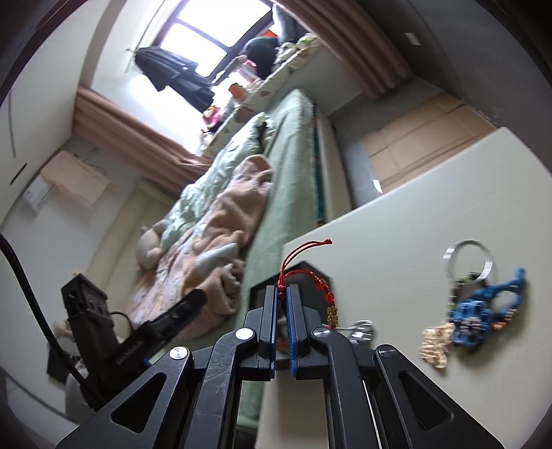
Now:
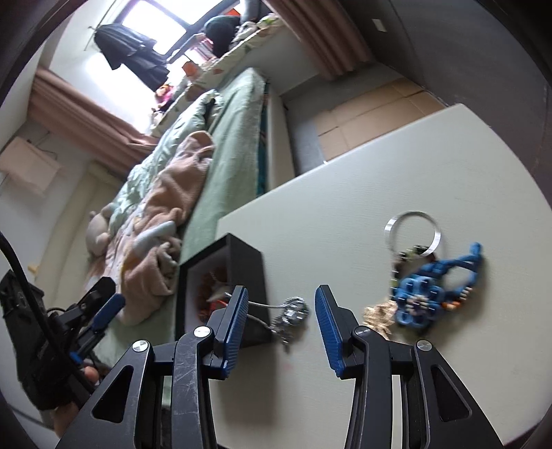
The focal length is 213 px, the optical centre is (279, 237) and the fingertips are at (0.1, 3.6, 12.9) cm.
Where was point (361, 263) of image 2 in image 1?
[422, 289]
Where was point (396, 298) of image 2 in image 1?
[453, 320]
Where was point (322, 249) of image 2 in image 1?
[387, 275]
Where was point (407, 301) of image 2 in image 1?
[462, 323]
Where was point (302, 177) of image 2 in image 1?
[365, 206]
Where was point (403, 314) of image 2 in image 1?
[459, 334]
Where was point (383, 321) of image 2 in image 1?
[441, 341]
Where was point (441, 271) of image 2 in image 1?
[490, 295]
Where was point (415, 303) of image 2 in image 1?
[468, 324]
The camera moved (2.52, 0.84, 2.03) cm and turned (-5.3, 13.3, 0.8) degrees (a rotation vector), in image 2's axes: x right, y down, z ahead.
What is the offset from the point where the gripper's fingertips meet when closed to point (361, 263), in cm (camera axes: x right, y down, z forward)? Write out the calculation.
Same point in image 1: (422, 289)
Lens distortion: too large to triangulate
Depth by eye ≈ 18.4 cm
Right of the camera ≈ 7.5 cm
Down from the camera ≈ 2.4 cm
Offset = (right, down, depth) − fingertips = (7.5, 2.4, 18.4) − (0.1, 3.6, 12.9) = (7.4, -1.2, 5.5) cm
If I closed now, would that point be between the fingertips? no
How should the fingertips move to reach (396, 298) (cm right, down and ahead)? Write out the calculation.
Same point in image 1: (453, 320)
Lens distortion: too large to triangulate
Depth by eye ≈ 14.1 cm
Right of the camera ≈ 9.0 cm
Down from the camera ≈ 4.7 cm
Offset = (right, down, depth) − fingertips = (9.0, 4.7, 14.1) − (0.1, 3.6, 12.9) = (8.9, 1.1, 1.2) cm
If I closed now, would that point be between the fingertips? no
